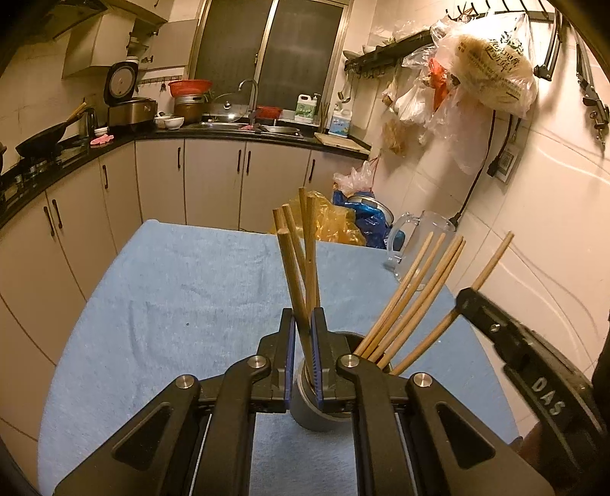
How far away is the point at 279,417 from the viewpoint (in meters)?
0.210

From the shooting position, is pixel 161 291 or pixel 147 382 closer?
pixel 147 382

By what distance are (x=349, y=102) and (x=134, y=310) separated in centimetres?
177.7

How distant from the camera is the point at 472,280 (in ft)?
1.734

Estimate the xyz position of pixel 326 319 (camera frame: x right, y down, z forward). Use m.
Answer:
(0.033, 0.108, 0.345)

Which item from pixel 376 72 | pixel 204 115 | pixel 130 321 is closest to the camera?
pixel 130 321

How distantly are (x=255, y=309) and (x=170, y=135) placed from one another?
1.268 meters

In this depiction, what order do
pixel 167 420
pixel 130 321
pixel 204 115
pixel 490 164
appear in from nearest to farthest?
pixel 167 420, pixel 130 321, pixel 490 164, pixel 204 115

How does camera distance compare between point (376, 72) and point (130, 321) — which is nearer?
point (130, 321)

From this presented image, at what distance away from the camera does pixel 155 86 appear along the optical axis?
1.233 m

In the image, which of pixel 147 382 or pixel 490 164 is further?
pixel 490 164

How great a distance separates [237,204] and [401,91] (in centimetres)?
113.0

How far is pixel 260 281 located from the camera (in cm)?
38.1

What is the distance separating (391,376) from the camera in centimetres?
7.1

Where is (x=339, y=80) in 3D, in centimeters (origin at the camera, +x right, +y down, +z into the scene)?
(26.2, -125.7, 142.5)

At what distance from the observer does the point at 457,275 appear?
1.942 feet

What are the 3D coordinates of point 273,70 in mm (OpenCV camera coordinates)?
(-238, -1384, 1435)

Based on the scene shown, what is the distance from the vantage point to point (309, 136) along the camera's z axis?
54.64 inches

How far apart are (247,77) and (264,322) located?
1853mm

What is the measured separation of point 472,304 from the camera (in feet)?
0.396

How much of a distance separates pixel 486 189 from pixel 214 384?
71.3cm

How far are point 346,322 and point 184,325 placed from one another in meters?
0.239

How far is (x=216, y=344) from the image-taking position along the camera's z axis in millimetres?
268
